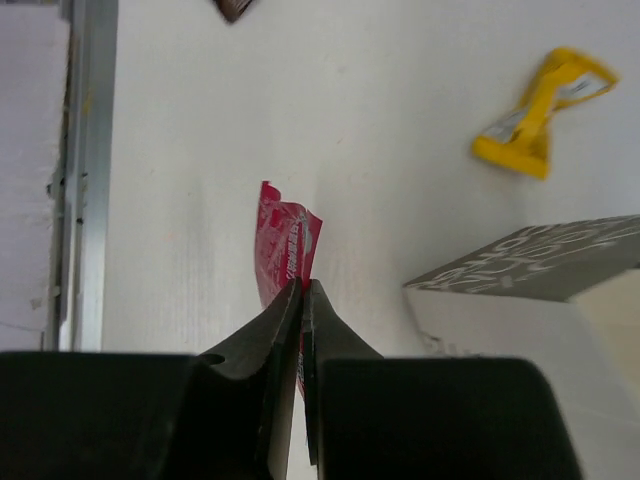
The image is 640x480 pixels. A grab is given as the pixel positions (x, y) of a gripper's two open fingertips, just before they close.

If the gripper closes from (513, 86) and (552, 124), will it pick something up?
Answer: Yes

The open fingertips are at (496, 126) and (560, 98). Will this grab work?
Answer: No

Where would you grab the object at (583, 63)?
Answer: [[501, 87], [556, 137]]

